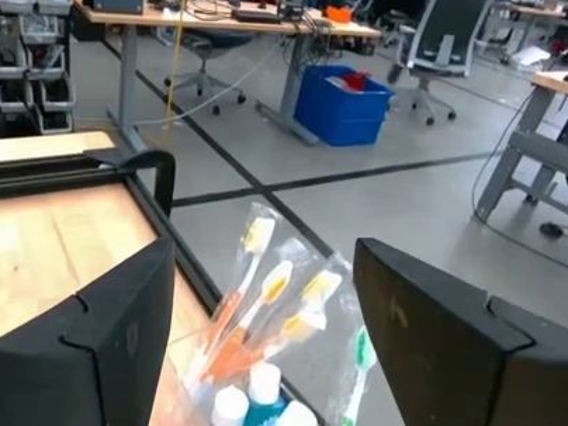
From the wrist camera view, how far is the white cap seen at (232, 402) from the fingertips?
approximately 0.235 metres
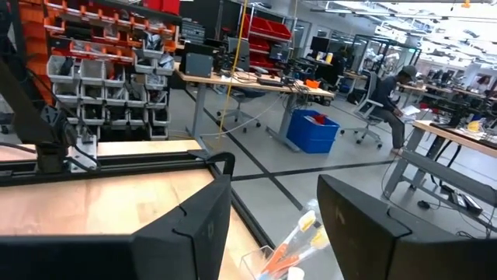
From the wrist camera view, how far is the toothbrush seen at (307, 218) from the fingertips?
approximately 0.255 metres
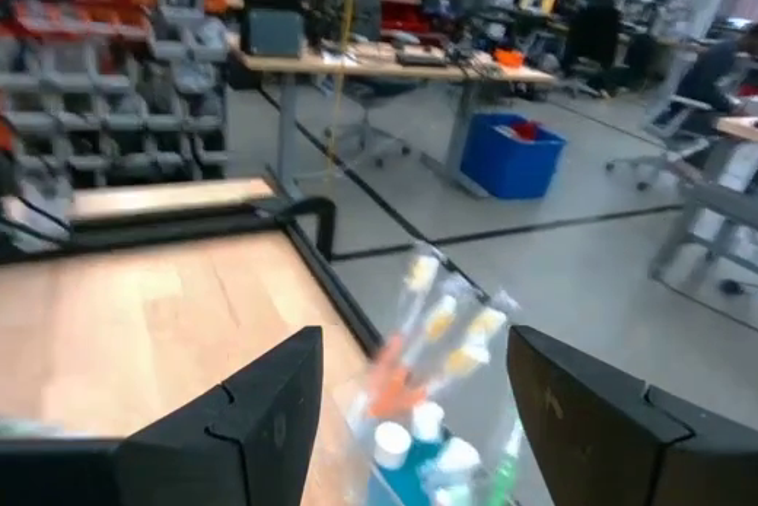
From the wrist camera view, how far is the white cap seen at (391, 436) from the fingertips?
approximately 0.231 metres
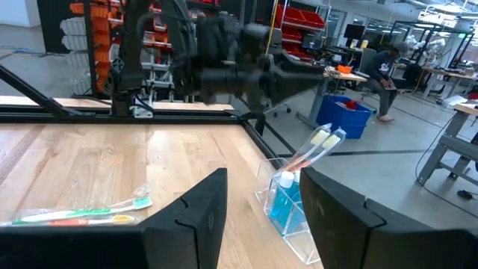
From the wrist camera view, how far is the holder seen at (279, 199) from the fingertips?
approximately 0.329 metres
